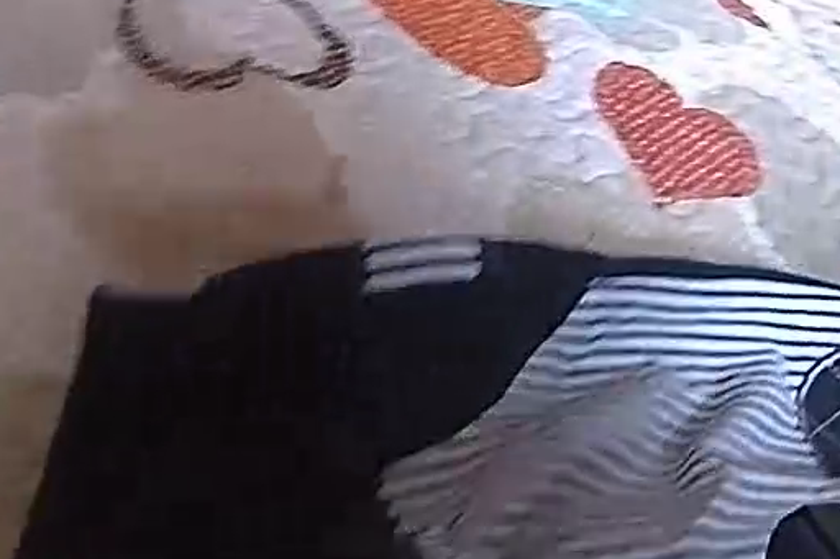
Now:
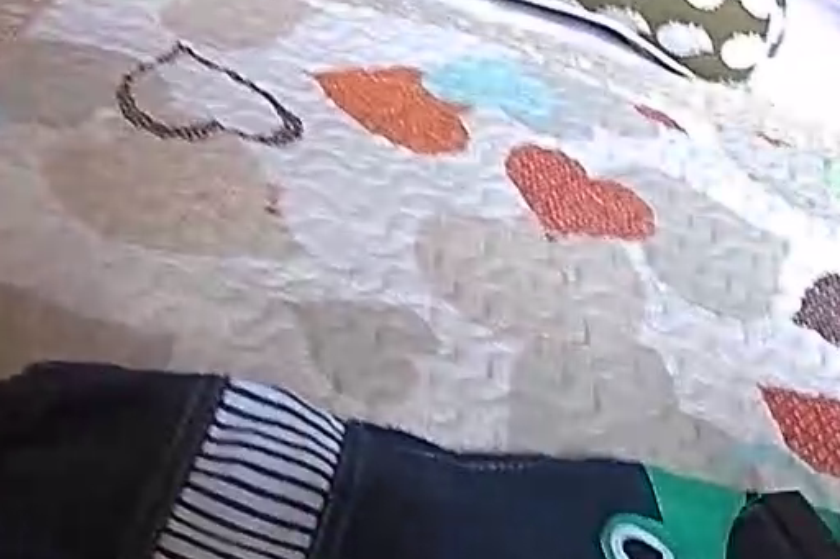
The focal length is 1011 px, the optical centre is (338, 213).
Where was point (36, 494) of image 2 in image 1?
out of view
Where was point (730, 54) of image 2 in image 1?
out of view
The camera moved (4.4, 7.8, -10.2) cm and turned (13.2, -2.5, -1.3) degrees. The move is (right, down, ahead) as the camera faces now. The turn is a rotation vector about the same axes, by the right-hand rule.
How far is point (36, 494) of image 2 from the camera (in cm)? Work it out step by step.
Match in image 1: out of view, so can't triangulate
Depth ≈ 24.9 cm
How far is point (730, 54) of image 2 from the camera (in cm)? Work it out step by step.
Match in image 1: out of view, so can't triangulate
Depth ≈ 75.2 cm
